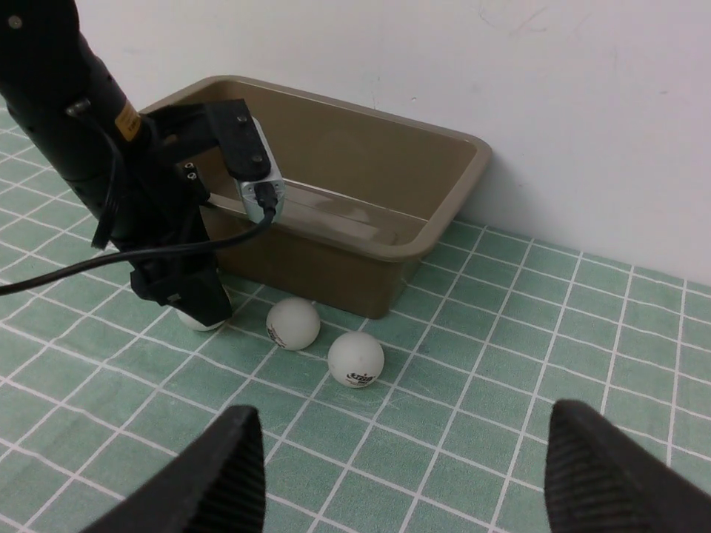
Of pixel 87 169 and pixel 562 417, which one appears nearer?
pixel 562 417

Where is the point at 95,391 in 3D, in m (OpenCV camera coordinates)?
(-0.178, 0.086, 0.470)

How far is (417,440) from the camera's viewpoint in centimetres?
44.1

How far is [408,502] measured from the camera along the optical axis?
1.321ft

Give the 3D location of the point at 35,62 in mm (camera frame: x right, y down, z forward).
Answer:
(-151, -97, 329)

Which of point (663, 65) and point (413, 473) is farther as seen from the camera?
point (663, 65)

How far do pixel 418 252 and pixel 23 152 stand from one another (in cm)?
51.7

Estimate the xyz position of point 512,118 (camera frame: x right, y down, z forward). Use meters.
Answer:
(0.136, -0.129, 0.579)

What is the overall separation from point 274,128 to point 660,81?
352 mm

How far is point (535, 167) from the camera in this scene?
599 millimetres

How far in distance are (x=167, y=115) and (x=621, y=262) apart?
0.427 m

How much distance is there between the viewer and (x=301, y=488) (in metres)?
0.407

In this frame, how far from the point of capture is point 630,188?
57.2 centimetres

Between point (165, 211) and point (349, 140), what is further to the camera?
point (349, 140)

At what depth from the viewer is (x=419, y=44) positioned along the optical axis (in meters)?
0.575

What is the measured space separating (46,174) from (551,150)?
1.686ft

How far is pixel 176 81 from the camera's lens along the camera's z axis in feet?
2.376

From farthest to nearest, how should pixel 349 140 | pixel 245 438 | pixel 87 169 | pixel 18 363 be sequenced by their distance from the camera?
pixel 349 140
pixel 18 363
pixel 87 169
pixel 245 438

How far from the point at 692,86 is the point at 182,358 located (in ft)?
1.415

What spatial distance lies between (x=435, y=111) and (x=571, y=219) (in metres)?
0.160

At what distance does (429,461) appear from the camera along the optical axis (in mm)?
427

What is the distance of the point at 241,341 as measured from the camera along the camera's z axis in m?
0.514

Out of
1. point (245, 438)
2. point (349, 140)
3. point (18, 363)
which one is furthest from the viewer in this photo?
point (349, 140)
